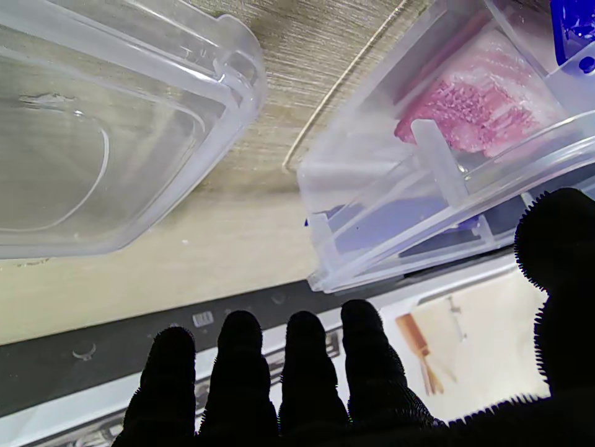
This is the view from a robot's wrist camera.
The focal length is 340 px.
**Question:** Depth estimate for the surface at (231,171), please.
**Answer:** 0.173 metres.

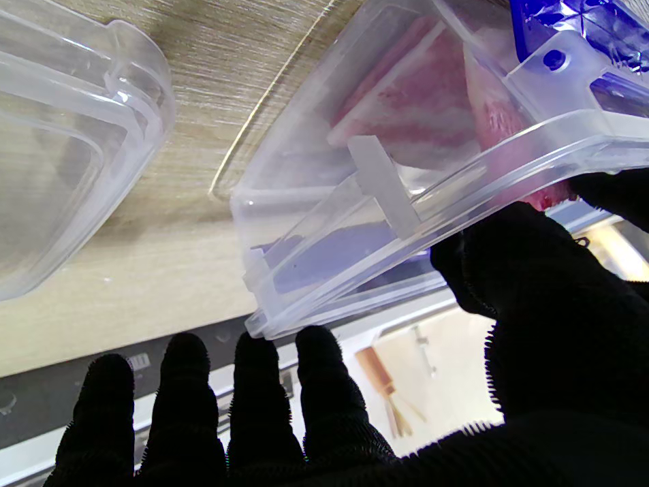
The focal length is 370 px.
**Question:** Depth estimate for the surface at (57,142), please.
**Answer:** 0.100 metres.

